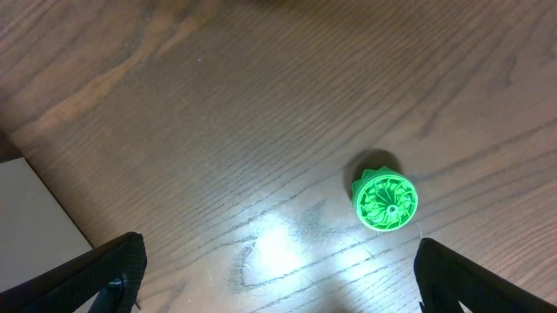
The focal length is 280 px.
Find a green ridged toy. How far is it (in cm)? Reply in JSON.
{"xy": [384, 190], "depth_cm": 22.8}
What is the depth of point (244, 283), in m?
0.28
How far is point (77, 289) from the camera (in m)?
0.07
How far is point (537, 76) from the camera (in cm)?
22.6
